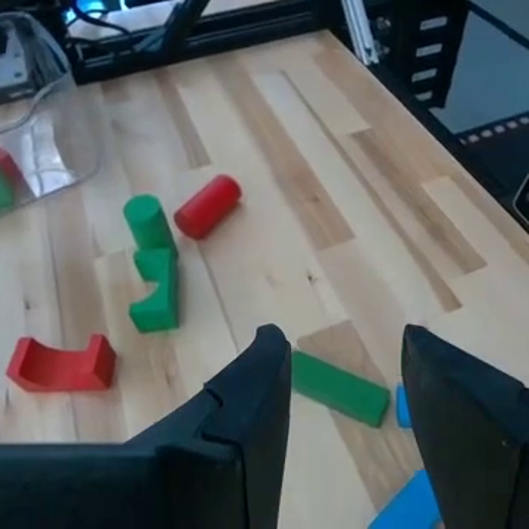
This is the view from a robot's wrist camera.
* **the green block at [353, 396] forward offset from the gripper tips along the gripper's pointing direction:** 17 centimetres
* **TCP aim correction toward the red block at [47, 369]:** left: 19 centimetres, down: 13 centimetres
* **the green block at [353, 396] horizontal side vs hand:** right
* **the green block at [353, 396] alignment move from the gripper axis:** right: 2 centimetres, down: 13 centimetres
